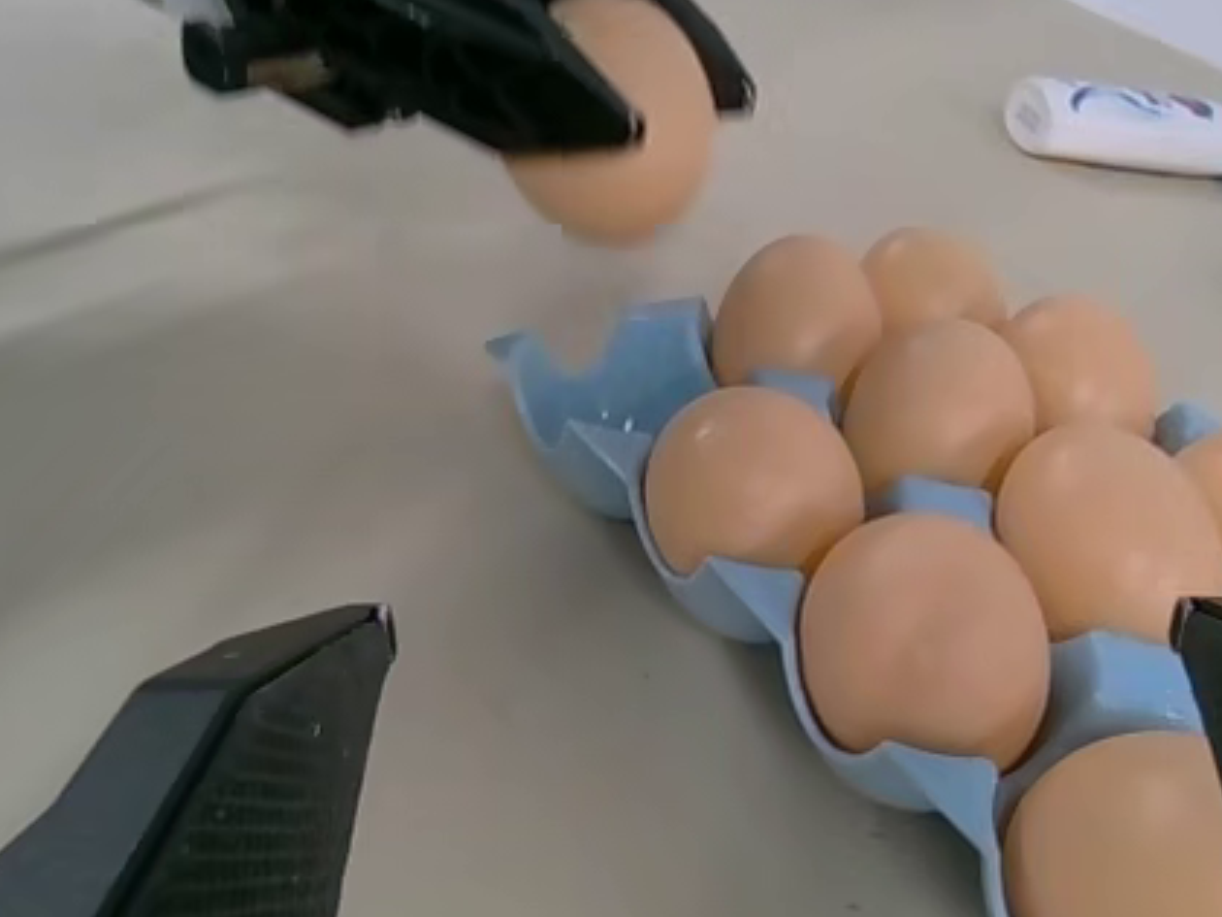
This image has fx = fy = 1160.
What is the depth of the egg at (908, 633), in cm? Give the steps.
Physical size ~ 4.1 cm
Endpoints: (802, 623), (1045, 648)
Size in pixels = sqrt((1045 - 802)**2 + (648 - 623)**2) = 244 px
Depth = focal length * physical size / size in pixels = 1160 * 4.1 / 244 = 19.5 cm
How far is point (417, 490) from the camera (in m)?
0.254
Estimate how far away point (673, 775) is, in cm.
20.7
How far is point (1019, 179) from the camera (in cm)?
49.8
